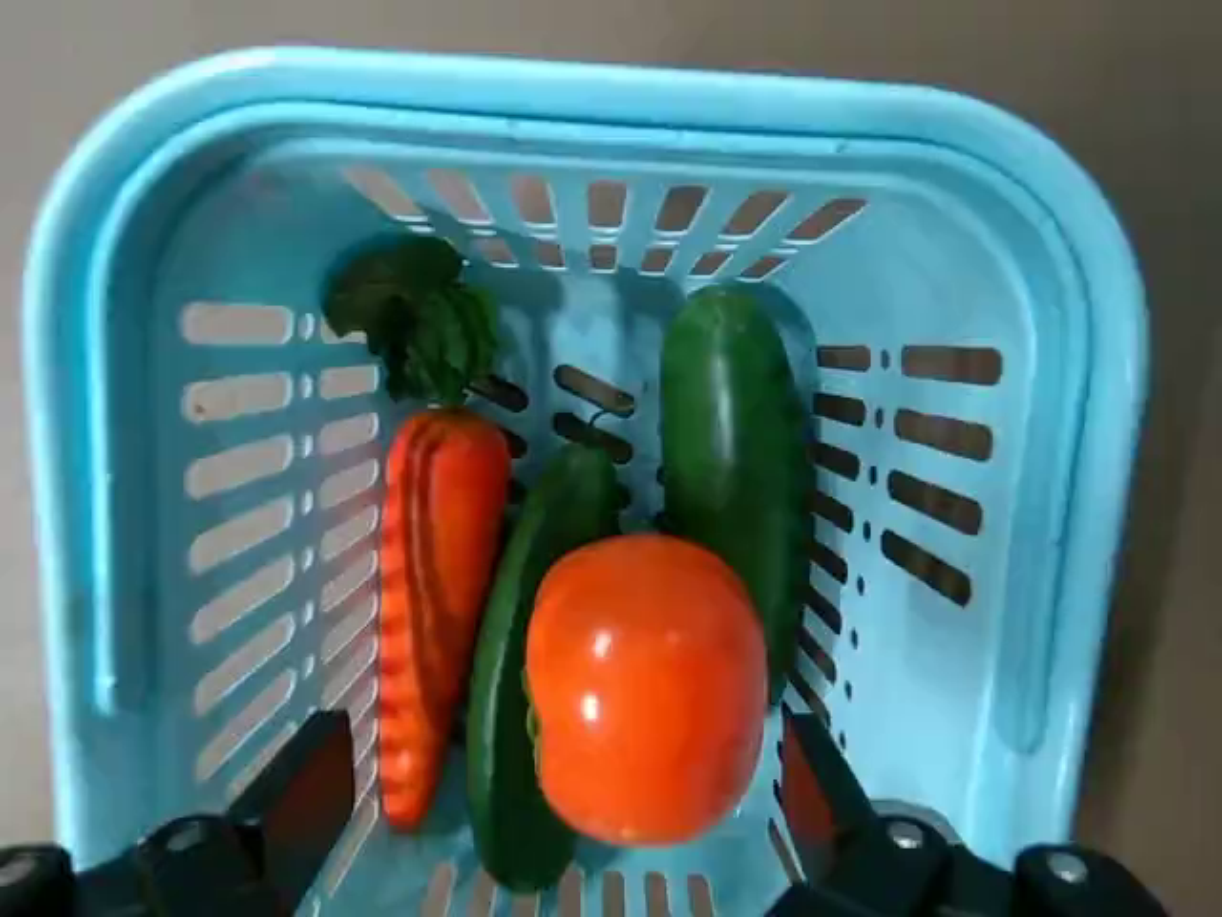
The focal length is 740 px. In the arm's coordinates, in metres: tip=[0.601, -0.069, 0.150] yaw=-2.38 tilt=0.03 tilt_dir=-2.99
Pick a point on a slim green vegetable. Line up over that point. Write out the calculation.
Slim green vegetable: pixel (512, 734)
Spot straight below the gripper: (577, 649)
Gap right in the picture ≈ -0.025 m
Gap up in the picture ≈ -0.054 m
Picture right, in the arm's axes = (cos(yaw), sin(yaw)) = (cos(-2.38), sin(-2.38)) = (-0.724, -0.690)
Picture up, in the arm's axes = (-sin(yaw), cos(yaw)) = (0.690, -0.724)
Move = gap right × picture right + gap up × picture up = -0.025 × (-0.724, -0.690) + (-0.054) × (0.690, -0.724) = (-0.019, 0.056) m
Target = tip + move = (0.601, -0.069) + (-0.019, 0.056) = (0.582, -0.013) m
Distance to move = √((-0.019)² + 0.056²) = 0.059 m
Already lined up (within 0.02 m)? 0.059 ≥ 0.02, so no
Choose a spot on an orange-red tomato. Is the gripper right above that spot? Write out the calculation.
Orange-red tomato: pixel (650, 690)
Spot straight below the gripper: (577, 649)
Gap right in the picture ≈ 0.019 m
Gap up in the picture ≈ -0.009 m
Picture right, in the arm's axes = (cos(yaw), sin(yaw)) = (cos(-2.38), sin(-2.38)) = (-0.724, -0.690)
Picture up, in the arm's axes = (-sin(yaw), cos(yaw)) = (0.690, -0.724)
Move = gap right × picture right + gap up × picture up = 0.019 × (-0.724, -0.690) + (-0.009) × (0.690, -0.724) = (-0.020, -0.007) m
Target = tip + move = (0.601, -0.069) + (-0.020, -0.007) = (0.581, -0.076) m
Distance to move = √((-0.020)² + (-0.007)²) = 0.021 m
Lined up (within 0.02 m)? 0.021 ≥ 0.02, so no
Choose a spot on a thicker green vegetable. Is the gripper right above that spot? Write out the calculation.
Thicker green vegetable: pixel (730, 430)
Spot straight below the gripper: (577, 649)
Gap right in the picture ≈ 0.050 m
Gap up in the picture ≈ 0.052 m
Picture right, in the arm's axes = (cos(yaw), sin(yaw)) = (cos(-2.38), sin(-2.38)) = (-0.724, -0.690)
Picture up, in the arm's axes = (-sin(yaw), cos(yaw)) = (0.690, -0.724)
Move = gap right × picture right + gap up × picture up = 0.050 × (-0.724, -0.690) + 0.052 × (0.690, -0.724) = (0.000, -0.072) m
Target = tip + move = (0.601, -0.069) + (0.000, -0.072) = (0.601, -0.141) m
Distance to move = √(0.000² + (-0.072)²) = 0.072 m
Lined up (within 0.02 m)? 0.072 ≥ 0.02, so no
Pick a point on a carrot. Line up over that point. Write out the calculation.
Carrot: pixel (436, 595)
Spot straight below the gripper: (577, 649)
Gap right in the picture ≈ -0.049 m
Gap up in the picture ≈ -0.004 m
Picture right, in the arm's axes = (cos(yaw), sin(yaw)) = (cos(-2.38), sin(-2.38)) = (-0.724, -0.690)
Picture up, in the arm's axes = (-sin(yaw), cos(yaw)) = (0.690, -0.724)
Move = gap right × picture right + gap up × picture up = -0.049 × (-0.724, -0.690) + (-0.004) × (0.690, -0.724) = (0.033, 0.037) m
Target = tip + move = (0.601, -0.069) + (0.033, 0.037) = (0.634, -0.032) m
Distance to move = √(0.033² + 0.037²) = 0.050 m
Already lined up (within 0.02 m)? 0.050 ≥ 0.02, so no
